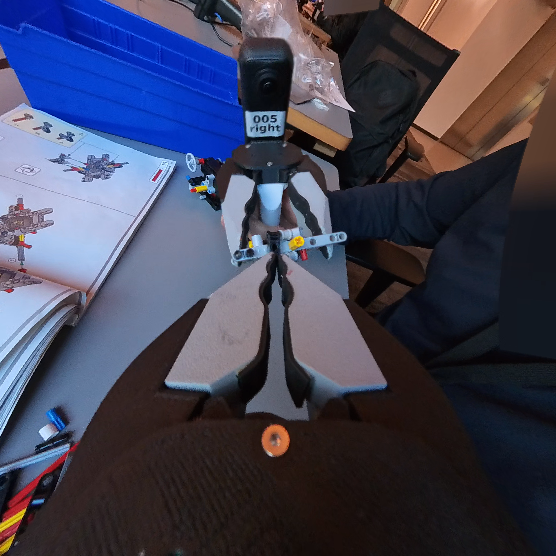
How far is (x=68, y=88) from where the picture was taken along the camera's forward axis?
29.6 centimetres

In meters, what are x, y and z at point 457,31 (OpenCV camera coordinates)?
(3.265, -4.482, 4.245)

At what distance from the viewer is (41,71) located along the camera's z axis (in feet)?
0.910

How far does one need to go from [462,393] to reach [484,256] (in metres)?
0.138

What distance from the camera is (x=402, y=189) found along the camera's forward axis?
0.387 meters

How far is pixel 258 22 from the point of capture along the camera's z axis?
0.532 meters

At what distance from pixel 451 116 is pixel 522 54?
1.154 meters

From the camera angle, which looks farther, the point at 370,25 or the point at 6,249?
the point at 370,25

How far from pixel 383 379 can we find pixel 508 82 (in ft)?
22.321

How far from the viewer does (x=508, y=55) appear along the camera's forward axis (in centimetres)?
391.8

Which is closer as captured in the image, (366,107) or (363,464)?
(363,464)

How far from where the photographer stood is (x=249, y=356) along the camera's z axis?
0.072 m

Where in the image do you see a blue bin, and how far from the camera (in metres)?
[120,84], 0.298 metres

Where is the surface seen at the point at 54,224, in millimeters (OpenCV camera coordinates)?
(-226, -54, 236)

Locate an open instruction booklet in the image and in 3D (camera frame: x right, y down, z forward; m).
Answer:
[75, 210], at (-0.219, -0.073, 0.252)

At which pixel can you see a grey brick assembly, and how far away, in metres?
(288, 243), 0.167 metres

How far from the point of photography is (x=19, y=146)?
0.272 metres

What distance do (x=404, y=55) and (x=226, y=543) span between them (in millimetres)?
1616

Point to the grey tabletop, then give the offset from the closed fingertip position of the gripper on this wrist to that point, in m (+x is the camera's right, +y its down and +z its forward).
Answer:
[156,270], offset (-0.133, 0.007, 0.103)

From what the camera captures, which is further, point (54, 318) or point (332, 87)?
point (332, 87)

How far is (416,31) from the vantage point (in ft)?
3.413
